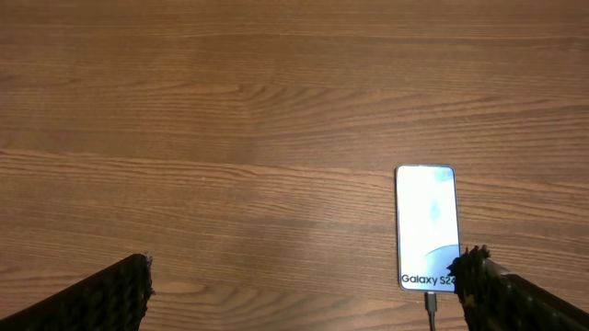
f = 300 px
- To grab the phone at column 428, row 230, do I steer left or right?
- right
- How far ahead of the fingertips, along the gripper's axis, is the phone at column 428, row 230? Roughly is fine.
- 9 in
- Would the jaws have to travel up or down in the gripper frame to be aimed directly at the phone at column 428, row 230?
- down
